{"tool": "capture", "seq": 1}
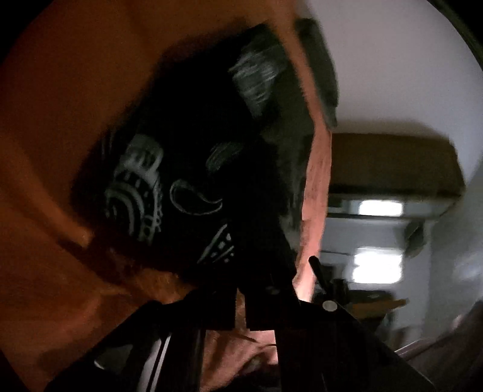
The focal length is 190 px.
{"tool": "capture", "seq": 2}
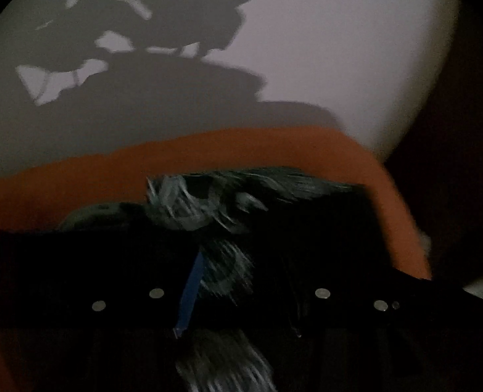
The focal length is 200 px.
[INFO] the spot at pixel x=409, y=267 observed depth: 257 mm
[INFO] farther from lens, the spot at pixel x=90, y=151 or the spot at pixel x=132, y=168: the spot at pixel x=90, y=151
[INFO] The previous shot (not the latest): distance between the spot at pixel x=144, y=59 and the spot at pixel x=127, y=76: 27 mm
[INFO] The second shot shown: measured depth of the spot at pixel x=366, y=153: 432 mm
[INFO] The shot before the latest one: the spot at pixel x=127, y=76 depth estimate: 111 mm
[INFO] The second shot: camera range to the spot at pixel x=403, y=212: 330 mm
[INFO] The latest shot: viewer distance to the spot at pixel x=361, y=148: 444 mm
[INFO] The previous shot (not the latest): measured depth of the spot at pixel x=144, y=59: 117 mm
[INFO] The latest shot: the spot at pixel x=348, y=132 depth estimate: 621 mm
